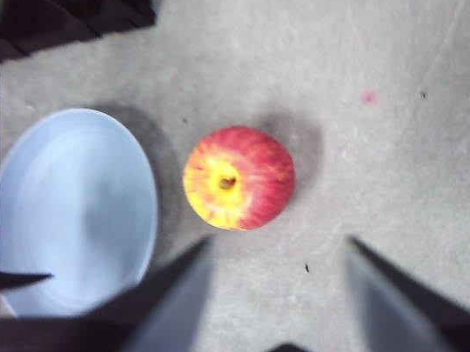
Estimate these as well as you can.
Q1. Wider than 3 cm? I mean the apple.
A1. yes

